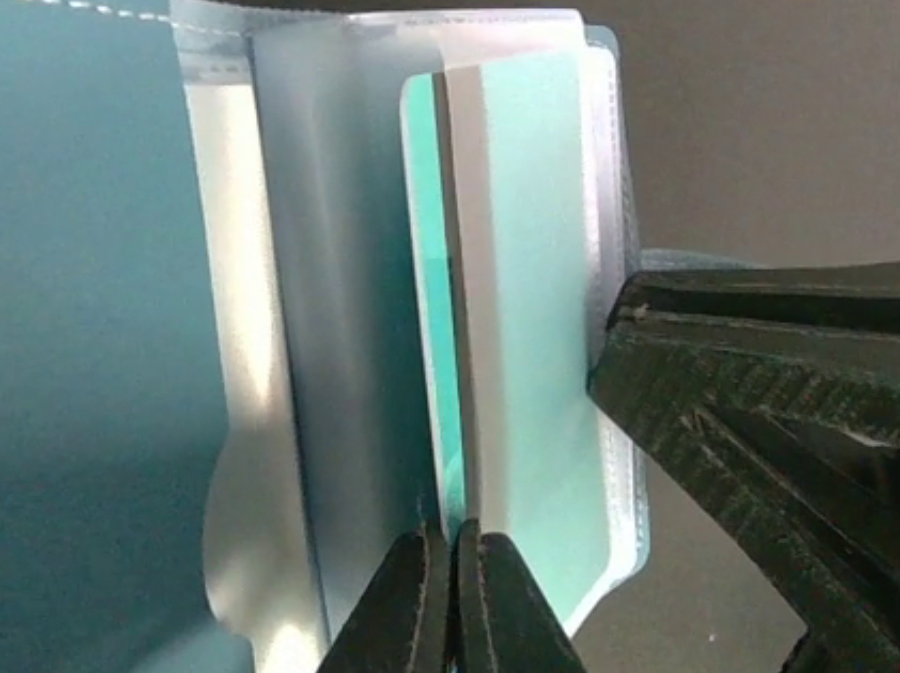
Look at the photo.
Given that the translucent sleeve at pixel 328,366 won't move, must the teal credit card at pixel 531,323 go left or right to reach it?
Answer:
left
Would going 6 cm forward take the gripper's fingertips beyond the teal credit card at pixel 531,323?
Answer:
yep
